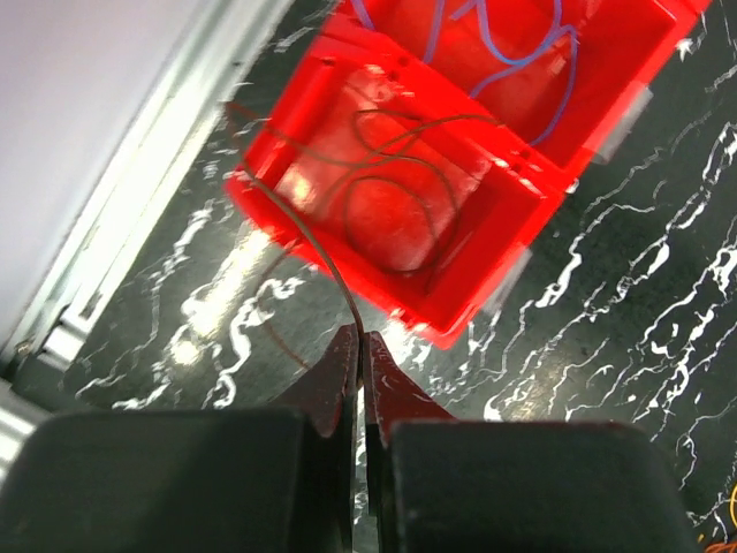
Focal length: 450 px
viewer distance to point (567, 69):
12.7 in
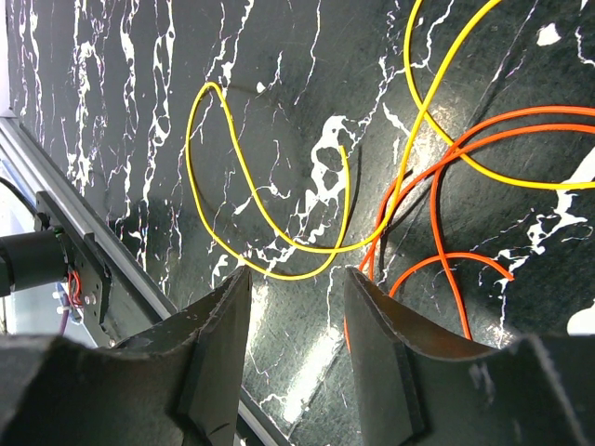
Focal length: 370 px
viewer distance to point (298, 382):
8.9 in
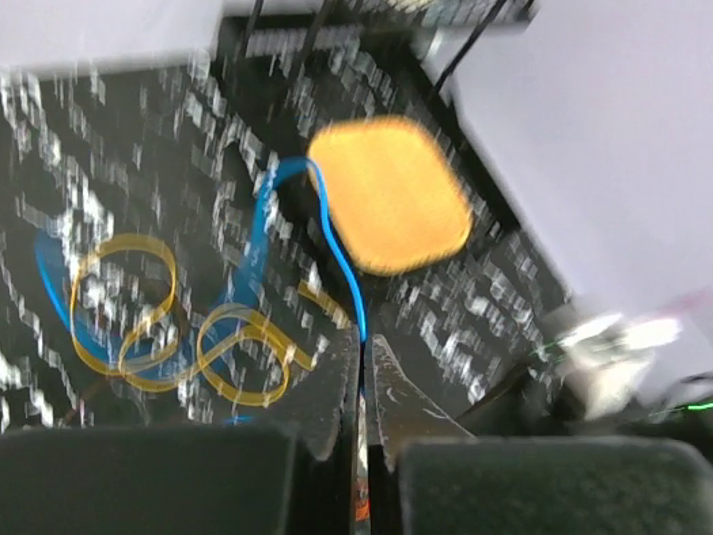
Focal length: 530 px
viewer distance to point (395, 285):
26.9 in
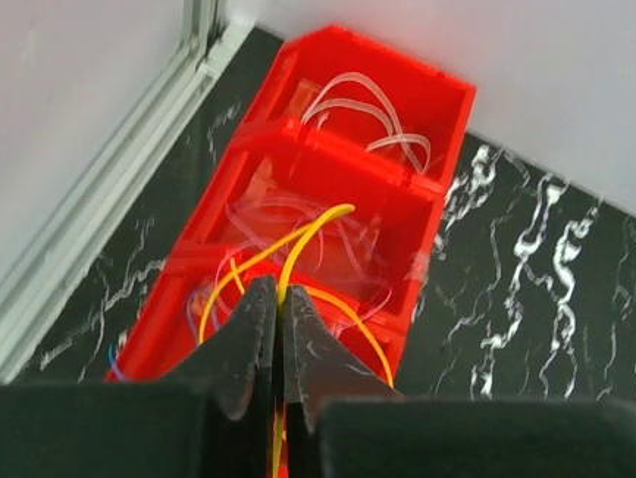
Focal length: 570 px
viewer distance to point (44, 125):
16.2 in
